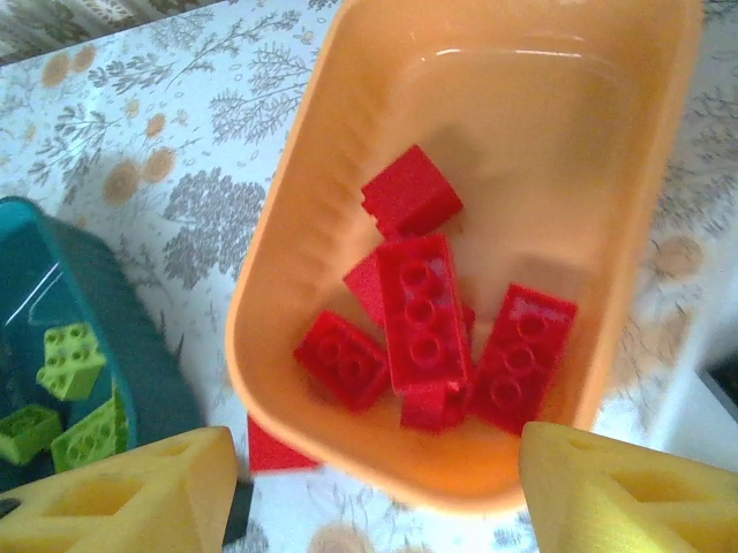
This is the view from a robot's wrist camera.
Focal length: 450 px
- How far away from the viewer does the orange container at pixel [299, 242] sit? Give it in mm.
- Roughly 242 mm
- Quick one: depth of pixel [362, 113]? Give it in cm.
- Roughly 26.2 cm
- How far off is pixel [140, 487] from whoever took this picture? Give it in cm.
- Roughly 6.9 cm
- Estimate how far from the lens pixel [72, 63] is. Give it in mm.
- Roughly 435 mm
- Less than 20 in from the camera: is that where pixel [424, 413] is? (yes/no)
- Yes
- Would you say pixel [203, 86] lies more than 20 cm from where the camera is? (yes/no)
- Yes
